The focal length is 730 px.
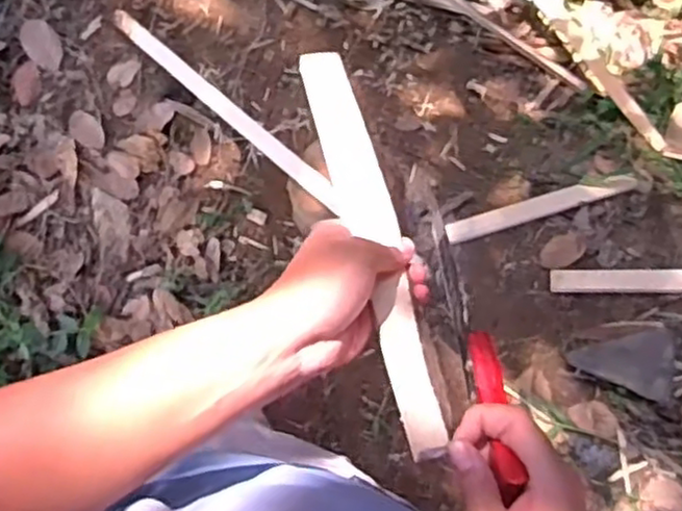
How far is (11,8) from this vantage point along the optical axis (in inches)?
64.00

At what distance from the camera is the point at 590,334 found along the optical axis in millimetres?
1289

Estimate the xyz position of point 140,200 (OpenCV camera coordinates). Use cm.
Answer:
(-41.9, -11.5, 155.9)

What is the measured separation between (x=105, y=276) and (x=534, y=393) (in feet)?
2.950

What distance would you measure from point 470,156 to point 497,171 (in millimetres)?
61

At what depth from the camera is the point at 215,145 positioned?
1515 mm

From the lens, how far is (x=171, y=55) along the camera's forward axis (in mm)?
1571

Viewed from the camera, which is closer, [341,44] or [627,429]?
[627,429]

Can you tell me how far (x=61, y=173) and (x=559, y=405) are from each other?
112.0cm

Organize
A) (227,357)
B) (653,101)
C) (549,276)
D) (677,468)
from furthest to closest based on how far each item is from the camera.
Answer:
(653,101) > (549,276) > (677,468) > (227,357)

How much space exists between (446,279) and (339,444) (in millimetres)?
392

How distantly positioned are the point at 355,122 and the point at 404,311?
19.8 cm

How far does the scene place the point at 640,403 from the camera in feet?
3.956

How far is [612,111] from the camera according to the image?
4.850ft

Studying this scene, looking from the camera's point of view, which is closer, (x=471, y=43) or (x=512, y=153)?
(x=512, y=153)

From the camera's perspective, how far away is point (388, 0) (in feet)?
5.522

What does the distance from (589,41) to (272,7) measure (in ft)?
2.284

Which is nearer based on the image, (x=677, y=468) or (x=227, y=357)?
(x=227, y=357)

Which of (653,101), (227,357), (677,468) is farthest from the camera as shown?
(653,101)

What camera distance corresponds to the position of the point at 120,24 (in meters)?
1.592

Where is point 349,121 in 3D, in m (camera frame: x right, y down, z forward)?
(0.008, -0.116, 0.632)

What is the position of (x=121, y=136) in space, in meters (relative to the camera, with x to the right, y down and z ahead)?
(-0.463, -0.251, 1.581)

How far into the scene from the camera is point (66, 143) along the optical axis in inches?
62.93
